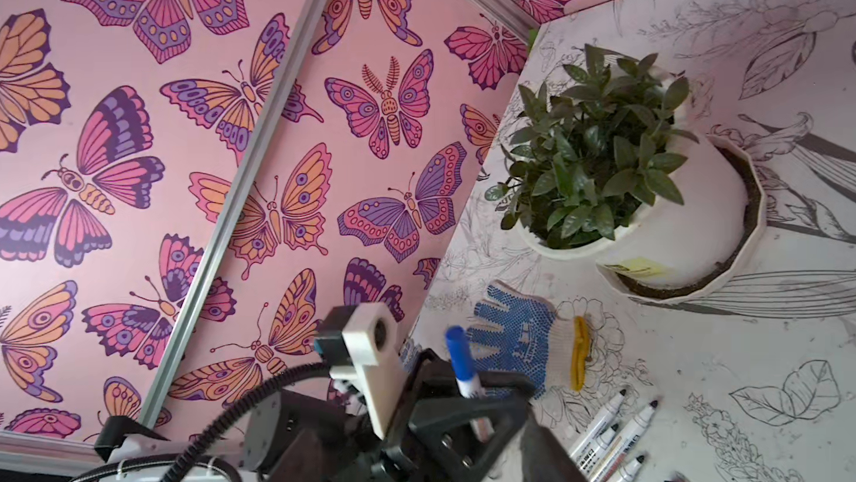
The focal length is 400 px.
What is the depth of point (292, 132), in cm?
70.5
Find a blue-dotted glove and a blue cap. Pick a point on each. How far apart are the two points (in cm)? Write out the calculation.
Blue-dotted glove: pixel (522, 341), depth: about 51.6 cm
Blue cap: pixel (456, 336), depth: about 25.8 cm
Gap across the image: about 13.2 cm
Depth gap = 51.6 - 25.8 = 25.8 cm
Distance = sqrt(gap across the image^2 + depth gap^2) = sqrt(13.2^2 + 25.8^2) = 29.0 cm
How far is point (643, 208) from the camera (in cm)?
27.4
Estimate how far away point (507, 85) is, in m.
0.833
